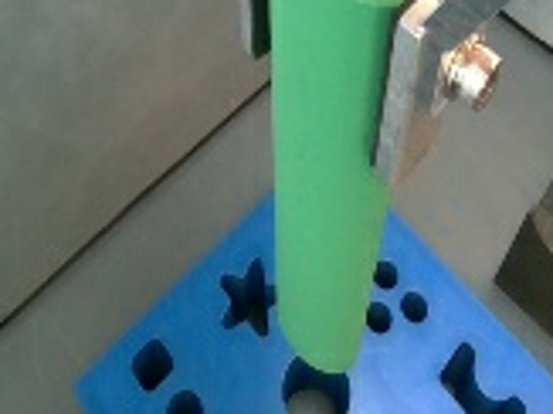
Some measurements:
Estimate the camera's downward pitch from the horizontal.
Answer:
54°.
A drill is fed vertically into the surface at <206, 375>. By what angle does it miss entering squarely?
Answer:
1°.
